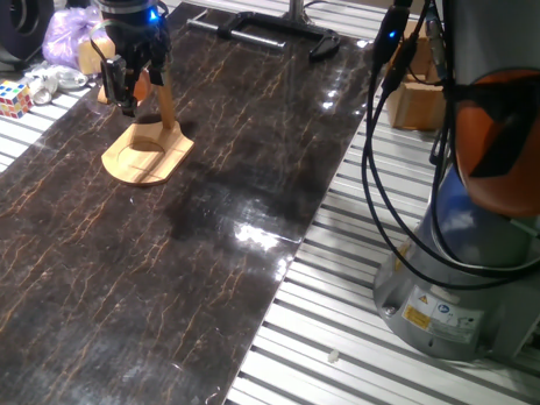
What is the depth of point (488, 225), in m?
0.521
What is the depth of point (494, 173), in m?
0.486
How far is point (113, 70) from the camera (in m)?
0.723
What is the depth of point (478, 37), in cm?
46.2
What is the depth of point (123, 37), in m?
0.718
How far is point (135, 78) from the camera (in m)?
0.764
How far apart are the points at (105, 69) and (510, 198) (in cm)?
51.6
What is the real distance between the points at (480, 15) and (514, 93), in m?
0.072
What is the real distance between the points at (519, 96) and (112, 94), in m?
0.507
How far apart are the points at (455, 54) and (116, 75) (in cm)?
42.8
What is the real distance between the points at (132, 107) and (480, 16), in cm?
48.4
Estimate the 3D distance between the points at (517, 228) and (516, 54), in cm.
16.2
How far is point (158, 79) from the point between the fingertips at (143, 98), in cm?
4.3
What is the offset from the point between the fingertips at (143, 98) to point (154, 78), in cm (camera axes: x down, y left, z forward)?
-3.6, -1.4, 2.1
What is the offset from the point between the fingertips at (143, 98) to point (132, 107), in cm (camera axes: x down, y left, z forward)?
2.3, 1.1, -4.3
